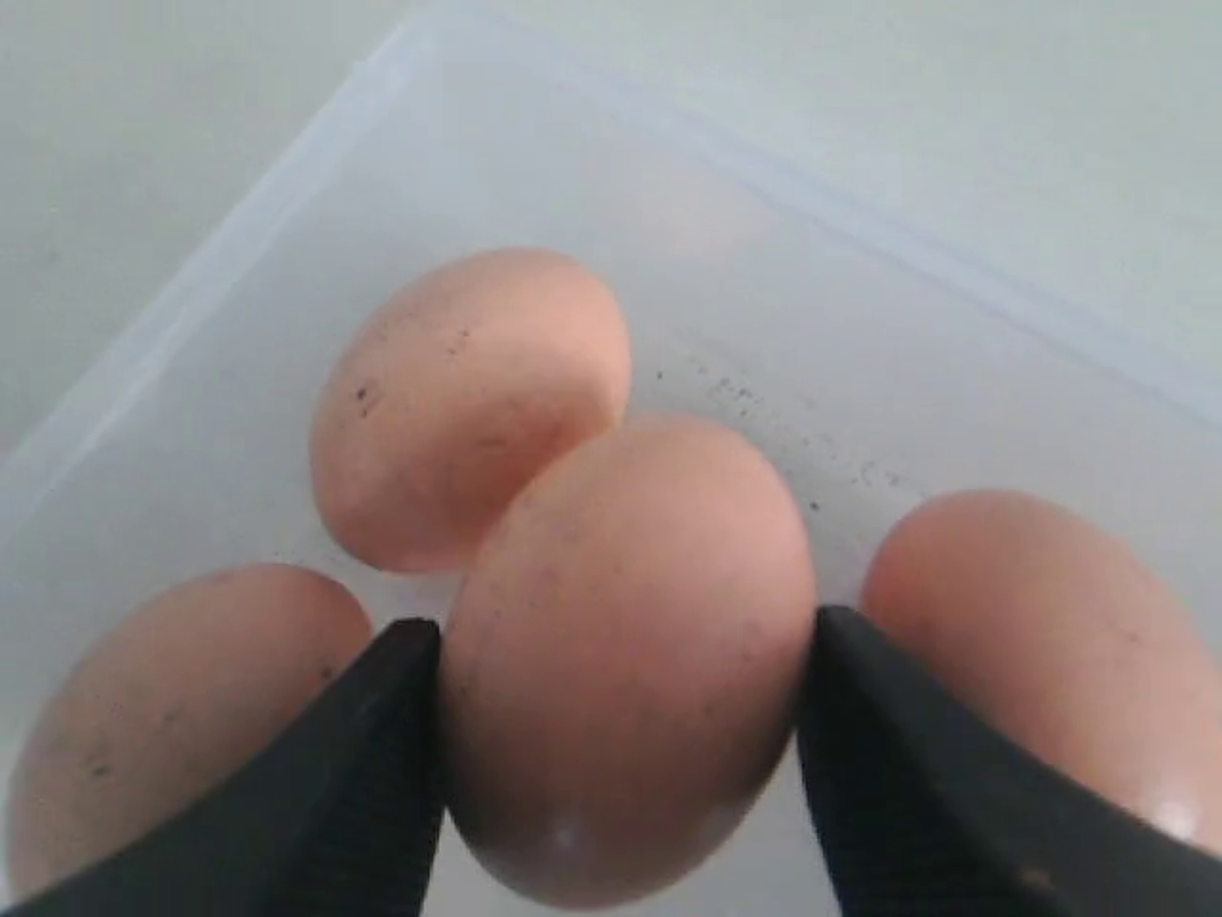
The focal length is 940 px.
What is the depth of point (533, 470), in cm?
12.9
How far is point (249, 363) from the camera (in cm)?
18.2
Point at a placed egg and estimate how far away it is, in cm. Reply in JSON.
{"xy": [493, 363], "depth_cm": 12.9}
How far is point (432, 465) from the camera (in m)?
0.126
